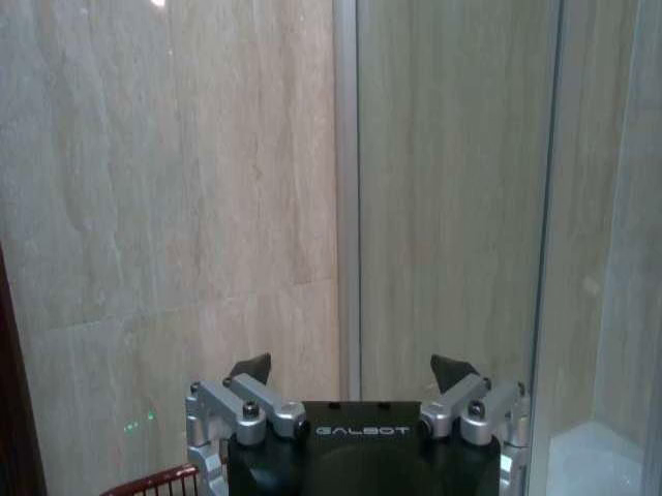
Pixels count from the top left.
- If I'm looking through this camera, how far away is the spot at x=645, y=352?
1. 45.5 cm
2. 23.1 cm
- 2.
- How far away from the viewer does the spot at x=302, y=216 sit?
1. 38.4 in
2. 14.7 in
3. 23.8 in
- 3.
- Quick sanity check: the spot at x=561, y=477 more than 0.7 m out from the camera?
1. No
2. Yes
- 1.
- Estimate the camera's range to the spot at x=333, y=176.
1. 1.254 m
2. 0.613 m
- 2.
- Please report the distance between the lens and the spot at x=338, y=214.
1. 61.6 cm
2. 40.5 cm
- 1.
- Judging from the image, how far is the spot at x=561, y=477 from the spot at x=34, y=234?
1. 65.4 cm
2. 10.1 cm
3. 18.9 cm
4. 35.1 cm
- 1.
